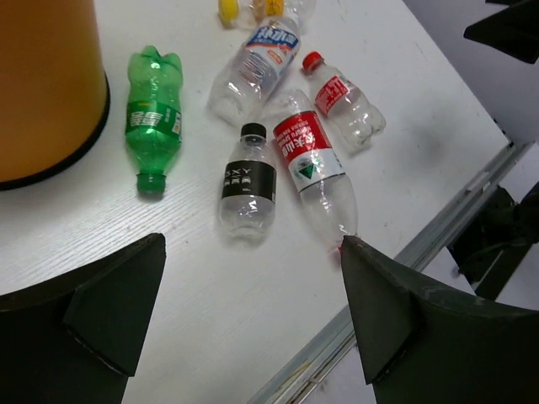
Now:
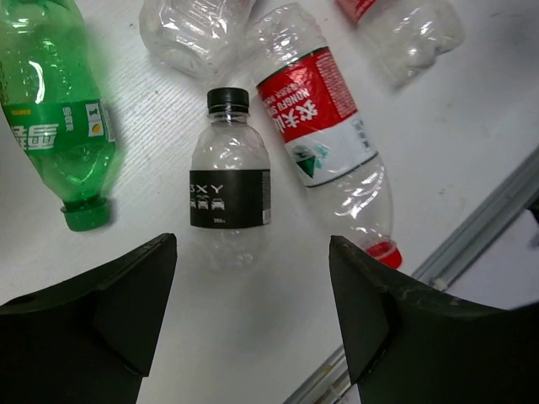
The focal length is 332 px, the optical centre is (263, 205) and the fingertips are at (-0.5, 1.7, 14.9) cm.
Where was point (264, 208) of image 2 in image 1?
[275, 189]
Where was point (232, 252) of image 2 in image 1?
[249, 218]
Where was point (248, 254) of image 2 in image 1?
[260, 224]
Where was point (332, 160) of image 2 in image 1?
[323, 168]
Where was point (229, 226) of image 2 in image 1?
[252, 194]
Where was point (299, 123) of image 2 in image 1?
[304, 144]
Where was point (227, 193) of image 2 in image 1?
[253, 173]
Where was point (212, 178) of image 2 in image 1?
[244, 164]
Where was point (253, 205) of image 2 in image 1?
[268, 184]
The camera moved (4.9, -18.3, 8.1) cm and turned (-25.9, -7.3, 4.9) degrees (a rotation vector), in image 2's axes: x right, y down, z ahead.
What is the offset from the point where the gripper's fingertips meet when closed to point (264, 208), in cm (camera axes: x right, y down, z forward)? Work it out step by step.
Match in image 1: (275, 189)
Lens distortion: small
Corrected for the turn = (275, 189) rotated by (25.9, 7.3, -4.9) degrees = (314, 19)
Shift in y = 19 − 208 = -189 px
Pixels from centre = 19 − 205 = -186 px
Depth = (focal length × move down − pixels from centre × move ahead) / shift = (332 × (-18.3) − (-186) × 8.1) / (-189) = (-6075.6 − (-1506.6)) / (-189) = -4569 / (-189) = 24.2 cm
Right of the camera = (x − centre x) × depth / focal length = (264 − 263) × 24.2 / 332 = 0.1 cm
Down from the camera = (y − centre y) × depth / focal length = (208 − 205) × 24.2 / 332 = 0.2 cm
From the fingertips = (right, down, depth) − fingertips = (0.1, 0.2, 24.2) − (-0.5, 1.7, 14.9) = (0.6, -1.5, 9.3) cm
Between the fingers? no
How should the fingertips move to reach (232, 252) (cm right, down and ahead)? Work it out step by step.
Match in image 1: (249, 218)
Lens distortion: small
Corrected for the turn = (249, 218) rotated by (25.9, 7.3, -4.9) degrees = (287, 59)
Shift in y = 59 − 252 = -193 px
Pixels from centre = 59 − 205 = -146 px
Depth = (focal length × move down − pixels from centre × move ahead) / shift = (332 × (-18.3) − (-146) × 8.1) / (-193) = (-6075.6 − (-1182.6)) / (-193) = -4893 / (-193) = 25.4 cm
Right of the camera = (x − centre x) × depth / focal length = (232 − 263) × 25.4 / 332 = -2.4 cm
Down from the camera = (y − centre y) × depth / focal length = (252 − 205) × 25.4 / 332 = 3.6 cm
From the fingertips = (right, down, depth) − fingertips = (-2.4, 3.6, 25.4) − (-0.5, 1.7, 14.9) = (-1.9, 1.9, 10.5) cm
Between the fingers? no
